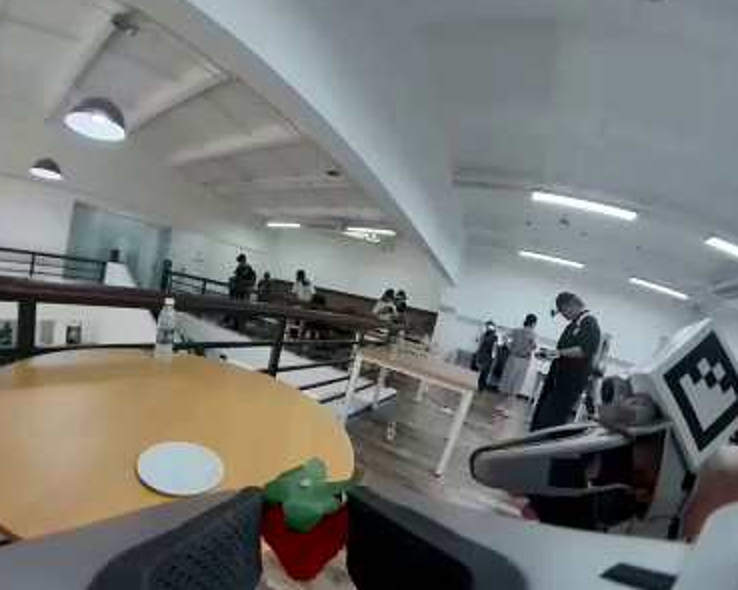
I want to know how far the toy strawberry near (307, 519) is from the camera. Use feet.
0.3

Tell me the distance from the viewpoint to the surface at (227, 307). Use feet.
4.4

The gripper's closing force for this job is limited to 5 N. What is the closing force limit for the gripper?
5 N

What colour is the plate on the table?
White

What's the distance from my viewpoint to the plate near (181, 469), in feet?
1.3

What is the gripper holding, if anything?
It is holding a red toy strawberry with a green leafy top.

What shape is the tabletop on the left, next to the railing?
The tabletop has a rounded, curved edge.

